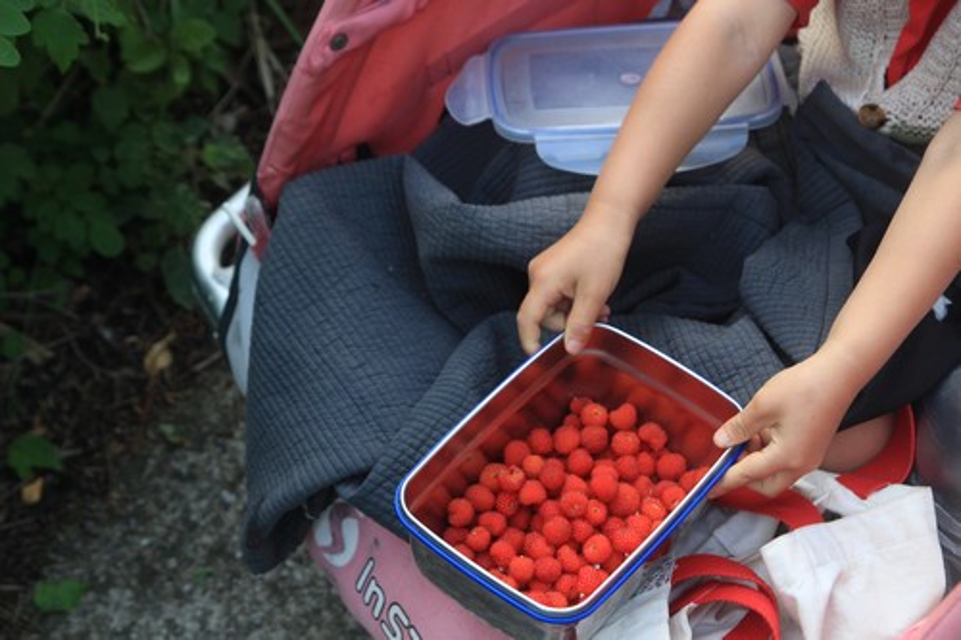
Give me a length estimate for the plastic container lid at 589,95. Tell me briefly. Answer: About 0.22 m.
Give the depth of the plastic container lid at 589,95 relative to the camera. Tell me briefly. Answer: I'd estimate 1.36 m.
